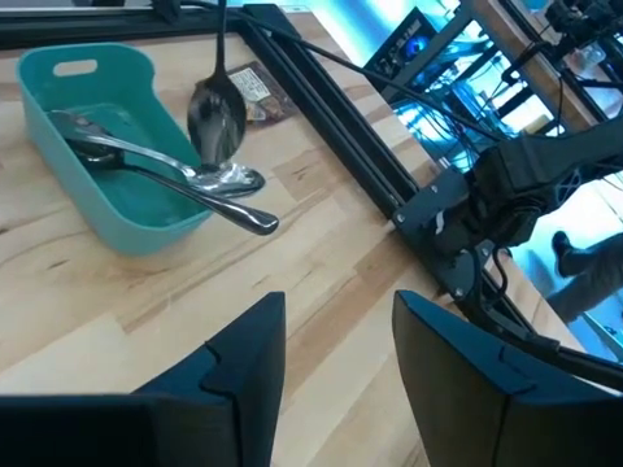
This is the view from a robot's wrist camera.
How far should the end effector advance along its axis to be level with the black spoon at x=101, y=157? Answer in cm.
approximately 21.6 centimeters
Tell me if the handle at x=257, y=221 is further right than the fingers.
no
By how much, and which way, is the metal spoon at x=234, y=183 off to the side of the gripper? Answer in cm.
6.4 centimeters left
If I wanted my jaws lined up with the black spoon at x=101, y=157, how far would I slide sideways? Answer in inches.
6.5 inches left
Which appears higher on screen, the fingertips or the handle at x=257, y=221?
the handle at x=257, y=221
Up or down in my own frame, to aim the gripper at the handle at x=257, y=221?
down
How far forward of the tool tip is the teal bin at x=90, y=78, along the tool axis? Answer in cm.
approximately 25.2 centimeters
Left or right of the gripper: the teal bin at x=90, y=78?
left
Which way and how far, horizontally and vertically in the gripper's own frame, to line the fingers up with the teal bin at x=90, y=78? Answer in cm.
18.1 centimeters left, then 6.1 centimeters up
